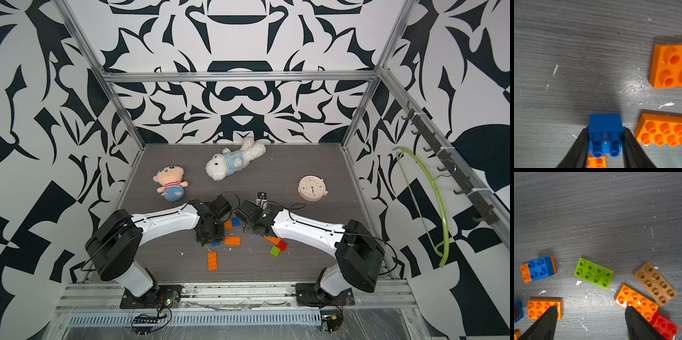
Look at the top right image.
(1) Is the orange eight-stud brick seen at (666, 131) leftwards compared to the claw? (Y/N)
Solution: N
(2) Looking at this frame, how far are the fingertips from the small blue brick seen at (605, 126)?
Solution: 0.8 in
